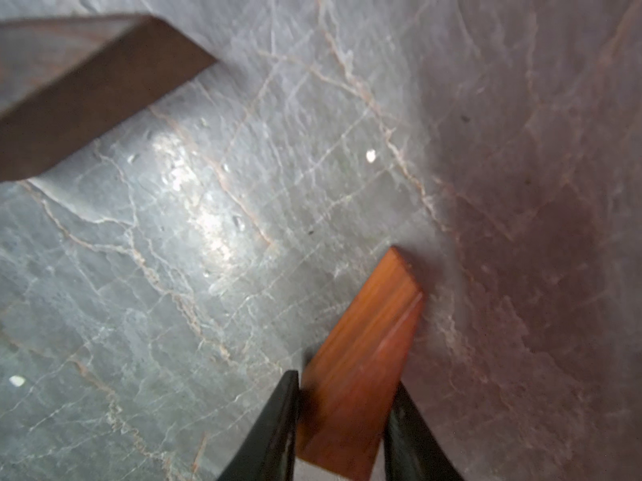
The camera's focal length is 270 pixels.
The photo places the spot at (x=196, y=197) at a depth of 9 cm.
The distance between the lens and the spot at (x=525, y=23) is 7 cm.
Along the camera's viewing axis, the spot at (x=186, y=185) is 8 cm out.
